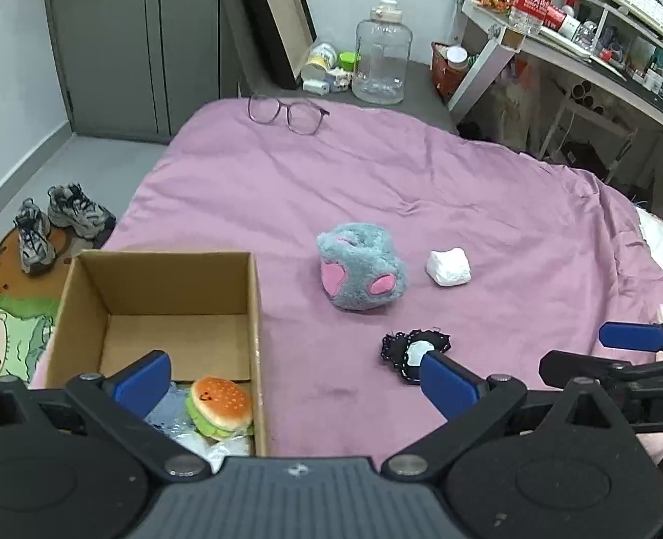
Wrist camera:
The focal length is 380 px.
depth of the open cardboard box at <157, 310> ... 0.334 m.
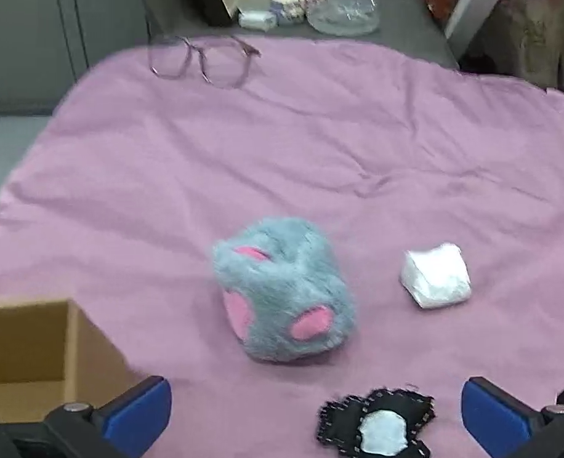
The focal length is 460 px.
depth of the grey plush paw at <286, 295> ... 0.249 m.
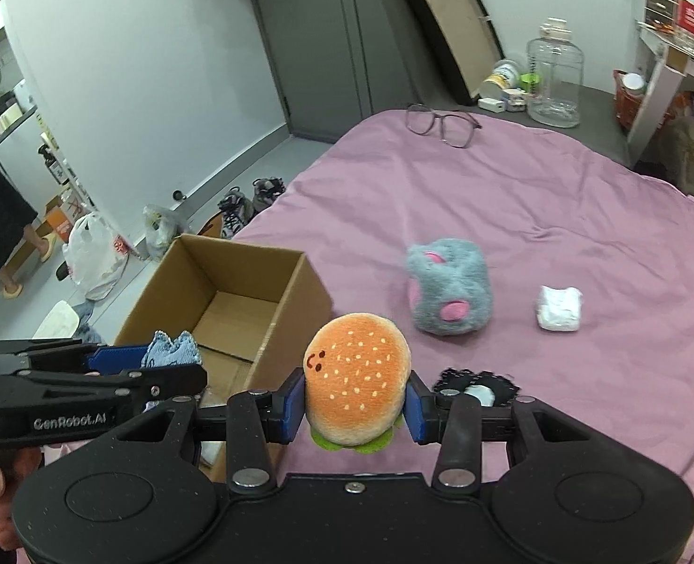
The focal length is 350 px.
depth of the denim plush at <171, 356> ... 0.186 m.
